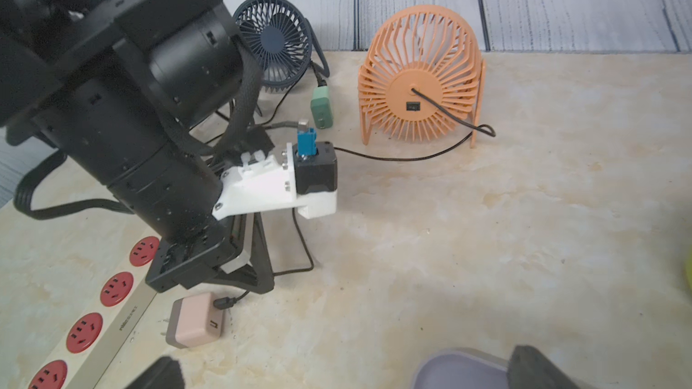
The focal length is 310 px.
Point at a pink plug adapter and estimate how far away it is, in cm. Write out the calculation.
Position in the image: (194, 321)
Edge pixels: (168, 326), (225, 315)
Apparent size = sqrt((225 - 168)^2 + (326 - 315)^2) = 58 px
True size: about 5.4 cm
Depth = focal length * true size / apparent size = 310 * 5.4 / 58 = 28.9 cm
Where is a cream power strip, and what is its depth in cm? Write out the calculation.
Position in the image: (82, 330)
Edge pixels: (67, 333), (110, 363)
Apparent size = sqrt((110 - 67)^2 + (363 - 333)^2) = 52 px
True size: about 5.1 cm
Depth = focal length * true size / apparent size = 310 * 5.1 / 52 = 30.4 cm
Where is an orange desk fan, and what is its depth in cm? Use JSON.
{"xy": [418, 84], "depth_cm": 31.8}
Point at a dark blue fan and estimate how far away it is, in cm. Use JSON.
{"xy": [274, 37], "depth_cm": 47.3}
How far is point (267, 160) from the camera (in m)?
0.216
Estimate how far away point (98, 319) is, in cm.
31.1
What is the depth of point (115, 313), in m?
0.314
